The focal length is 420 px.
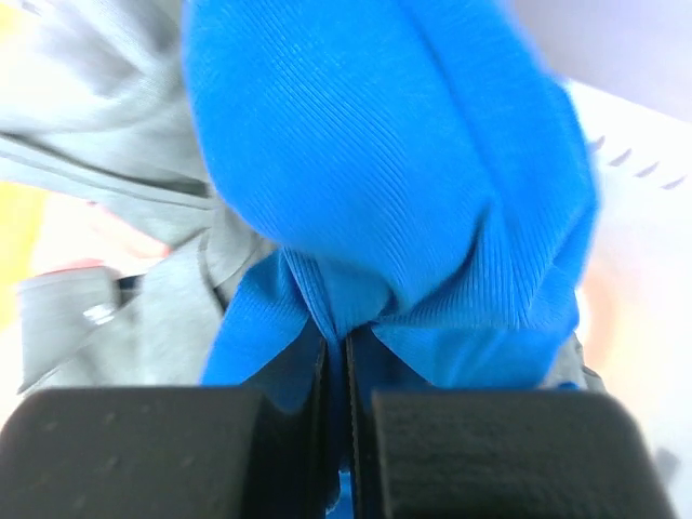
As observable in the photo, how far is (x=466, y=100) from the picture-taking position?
0.112 m

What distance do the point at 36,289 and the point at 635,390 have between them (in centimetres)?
35.5

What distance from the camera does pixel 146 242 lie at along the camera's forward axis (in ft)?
0.681

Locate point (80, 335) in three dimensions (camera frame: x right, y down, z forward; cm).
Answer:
(-12.7, 3.8, 20.2)

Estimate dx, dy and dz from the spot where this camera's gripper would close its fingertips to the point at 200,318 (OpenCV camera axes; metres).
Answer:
(-0.064, 0.008, 0.043)

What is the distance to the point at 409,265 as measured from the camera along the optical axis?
10.9 centimetres

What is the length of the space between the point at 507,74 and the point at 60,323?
0.218 metres

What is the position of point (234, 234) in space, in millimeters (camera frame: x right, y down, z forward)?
(-44, -10, 173)

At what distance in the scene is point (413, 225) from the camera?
107 mm

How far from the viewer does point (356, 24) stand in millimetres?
101

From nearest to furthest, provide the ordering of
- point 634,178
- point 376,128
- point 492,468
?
1. point 492,468
2. point 376,128
3. point 634,178

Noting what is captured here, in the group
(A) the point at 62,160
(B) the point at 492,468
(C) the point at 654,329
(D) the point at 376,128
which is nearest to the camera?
(B) the point at 492,468

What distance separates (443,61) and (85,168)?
0.432ft

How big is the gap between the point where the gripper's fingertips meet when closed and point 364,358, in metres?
0.055

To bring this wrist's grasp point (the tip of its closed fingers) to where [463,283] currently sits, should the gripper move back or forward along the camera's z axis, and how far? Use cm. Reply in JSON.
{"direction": "back", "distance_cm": 3.2}

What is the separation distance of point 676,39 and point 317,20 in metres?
0.146

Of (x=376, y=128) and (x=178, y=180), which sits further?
(x=178, y=180)

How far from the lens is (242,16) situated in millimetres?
98

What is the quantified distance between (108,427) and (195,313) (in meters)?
0.168

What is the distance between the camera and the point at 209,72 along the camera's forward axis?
0.101 meters

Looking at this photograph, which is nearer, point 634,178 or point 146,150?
point 146,150

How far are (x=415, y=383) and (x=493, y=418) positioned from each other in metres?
0.049

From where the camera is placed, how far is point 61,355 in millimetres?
197

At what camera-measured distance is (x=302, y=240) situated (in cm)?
10.6

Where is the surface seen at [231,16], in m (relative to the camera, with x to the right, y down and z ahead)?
(-0.026, -0.057, 0.098)

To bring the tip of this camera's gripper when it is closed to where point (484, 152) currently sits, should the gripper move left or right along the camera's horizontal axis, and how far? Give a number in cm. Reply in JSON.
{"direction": "right", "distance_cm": 4.0}
